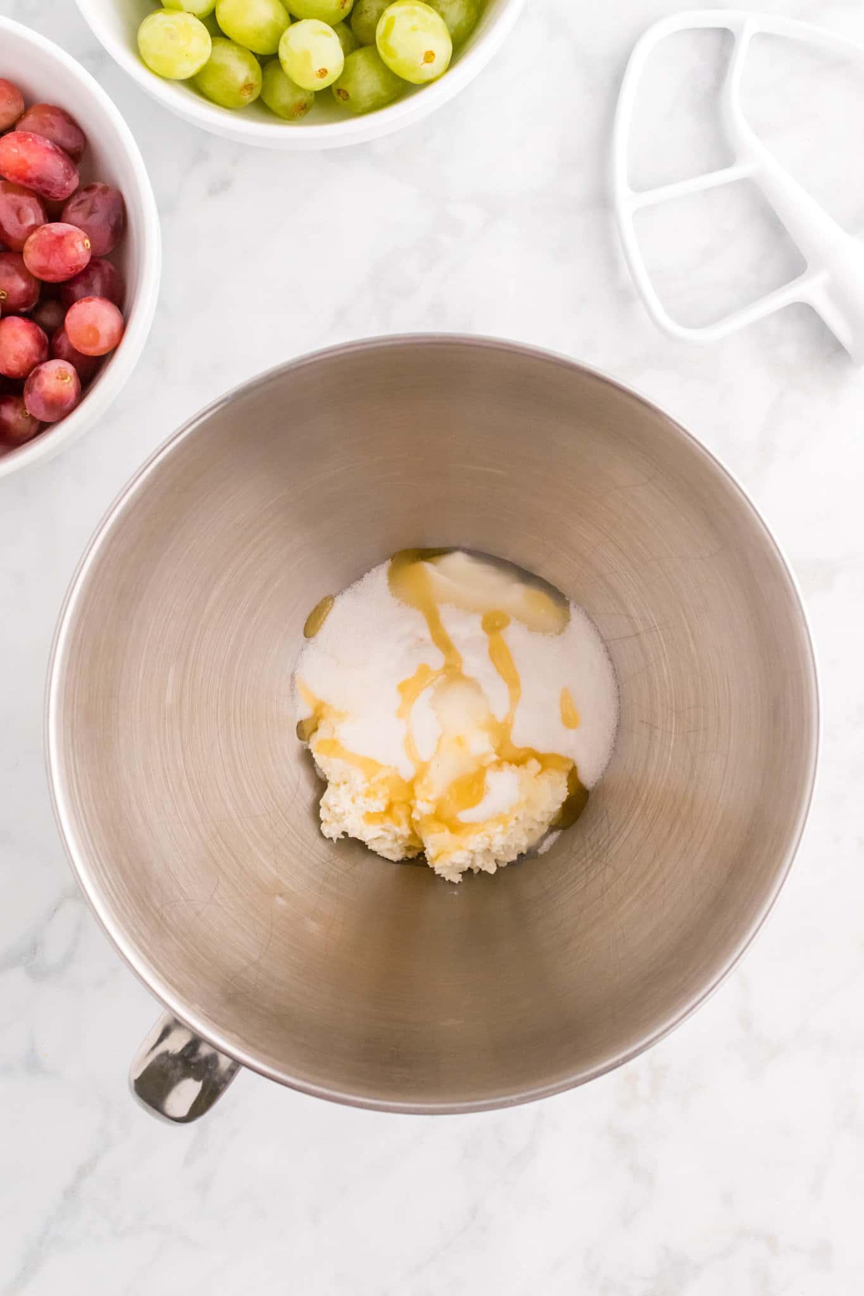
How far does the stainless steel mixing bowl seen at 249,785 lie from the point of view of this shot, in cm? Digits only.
45.3

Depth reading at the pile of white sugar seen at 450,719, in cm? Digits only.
46.1

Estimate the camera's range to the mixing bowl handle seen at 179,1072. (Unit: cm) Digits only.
41.0

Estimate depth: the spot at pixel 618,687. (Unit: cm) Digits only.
45.9

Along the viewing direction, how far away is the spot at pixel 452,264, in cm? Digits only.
46.5

